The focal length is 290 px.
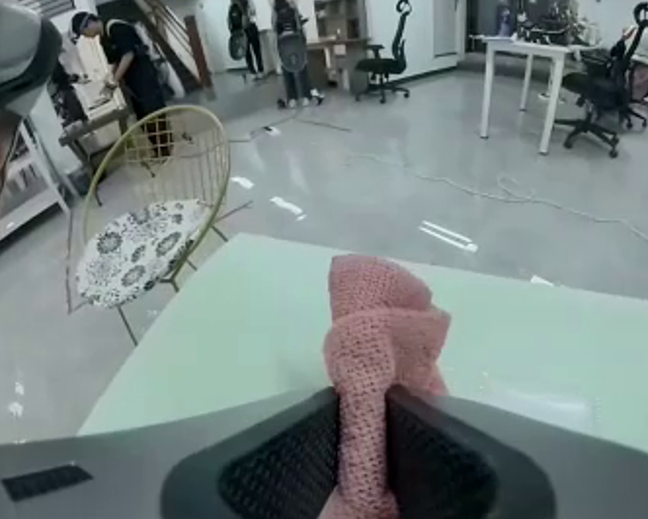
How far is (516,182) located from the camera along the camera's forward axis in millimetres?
1458

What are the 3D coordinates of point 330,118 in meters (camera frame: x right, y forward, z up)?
(0.044, 2.785, 1.420)

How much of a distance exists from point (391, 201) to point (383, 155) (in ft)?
2.018

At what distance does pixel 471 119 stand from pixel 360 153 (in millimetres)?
1184

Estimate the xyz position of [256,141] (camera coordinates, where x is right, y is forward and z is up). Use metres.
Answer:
(-0.634, 2.586, 1.071)

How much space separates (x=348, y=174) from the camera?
1.815 meters

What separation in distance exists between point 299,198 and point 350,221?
0.415 metres

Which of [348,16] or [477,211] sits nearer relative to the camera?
[477,211]

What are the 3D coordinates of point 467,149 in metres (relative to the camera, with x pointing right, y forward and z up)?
(1.003, 1.847, 0.783)

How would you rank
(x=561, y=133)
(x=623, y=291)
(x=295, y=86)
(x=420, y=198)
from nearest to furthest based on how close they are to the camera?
(x=623, y=291)
(x=420, y=198)
(x=561, y=133)
(x=295, y=86)

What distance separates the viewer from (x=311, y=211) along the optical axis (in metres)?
1.578

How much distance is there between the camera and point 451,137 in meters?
2.032

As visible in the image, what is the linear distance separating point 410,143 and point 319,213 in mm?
1031

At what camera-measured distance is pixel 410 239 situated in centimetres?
127.8

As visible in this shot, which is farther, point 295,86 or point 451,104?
point 295,86

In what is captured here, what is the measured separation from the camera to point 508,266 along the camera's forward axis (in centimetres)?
104.8

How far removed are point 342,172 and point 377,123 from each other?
0.956 m

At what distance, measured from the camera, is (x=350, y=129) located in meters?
2.438

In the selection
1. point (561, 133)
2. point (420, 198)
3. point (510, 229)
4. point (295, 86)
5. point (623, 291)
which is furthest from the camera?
point (295, 86)

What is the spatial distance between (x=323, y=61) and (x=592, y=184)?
3.596m

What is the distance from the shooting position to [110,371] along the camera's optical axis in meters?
1.035

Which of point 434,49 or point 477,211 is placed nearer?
point 477,211

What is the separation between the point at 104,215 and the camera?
79.78 inches
